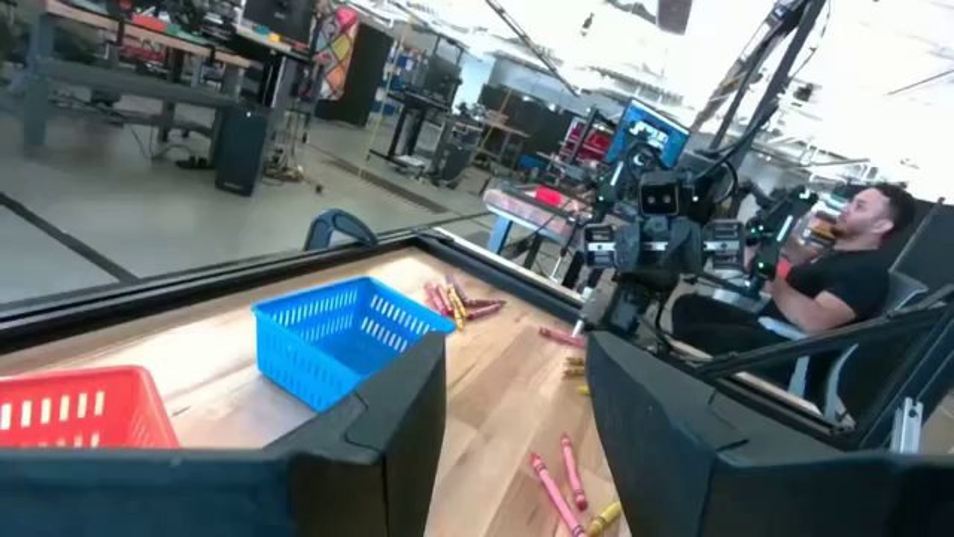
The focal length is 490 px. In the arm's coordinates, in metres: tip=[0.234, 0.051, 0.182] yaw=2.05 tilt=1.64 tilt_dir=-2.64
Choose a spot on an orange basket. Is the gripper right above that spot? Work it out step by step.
Orange basket: pixel (81, 407)
Where the gripper would land: below the picture
Gap right in the picture: about -0.173 m
Gap up in the picture: about 0.116 m
Picture right, in the arm's axes = (cos(yaw), sin(yaw)) = (cos(2.05), sin(2.05)) = (-0.461, 0.887)
Picture up, in the arm's axes = (-sin(yaw), cos(yaw)) = (-0.887, -0.461)
Move = gap right * picture right + gap up * picture up = -0.173 * (-0.461, 0.887) + 0.116 * (-0.887, -0.461) = (-0.023, -0.207) m
Target = tip + move = (0.234, 0.051) + (-0.023, -0.207) = (0.211, -0.156) m
Length of the move = sqrt((-0.023)^2 + (-0.207)^2) = 0.208 m
Lined up (within 0.02 m)? 0.208 >= 0.02, so no
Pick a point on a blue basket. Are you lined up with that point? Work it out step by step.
Blue basket: pixel (336, 328)
Where the gripper would land: below the picture
Gap right in the picture: about -0.096 m
Gap up in the picture: about 0.332 m
Picture right, in the arm's axes = (cos(yaw), sin(yaw)) = (cos(2.05), sin(2.05)) = (-0.461, 0.887)
Picture up, in the arm's axes = (-sin(yaw), cos(yaw)) = (-0.887, -0.461)
Move = gap right * picture right + gap up * picture up = -0.096 * (-0.461, 0.887) + 0.332 * (-0.887, -0.461) = (-0.250, -0.238) m
Target = tip + move = (0.234, 0.051) + (-0.250, -0.238) = (-0.016, -0.187) m
Length of the move = sqrt((-0.250)^2 + (-0.238)^2) = 0.345 m
Lined up (within 0.02 m)? 0.345 >= 0.02, so no
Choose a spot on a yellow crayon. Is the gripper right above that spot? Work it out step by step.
Yellow crayon: pixel (607, 513)
Where the gripper would land: below the picture
Gap right in the picture: about 0.162 m
Gap up in the picture: about 0.205 m
Picture right, in the arm's axes = (cos(yaw), sin(yaw)) = (cos(2.05), sin(2.05)) = (-0.461, 0.887)
Picture up, in the arm's axes = (-sin(yaw), cos(yaw)) = (-0.887, -0.461)
Move = gap right * picture right + gap up * picture up = 0.162 * (-0.461, 0.887) + 0.205 * (-0.887, -0.461) = (-0.257, 0.049) m
Target = tip + move = (0.234, 0.051) + (-0.257, 0.049) = (-0.023, 0.100) m
Length of the move = sqrt((-0.257)^2 + 0.049^2) = 0.262 m
Lined up (within 0.02 m)? 0.262 >= 0.02, so no
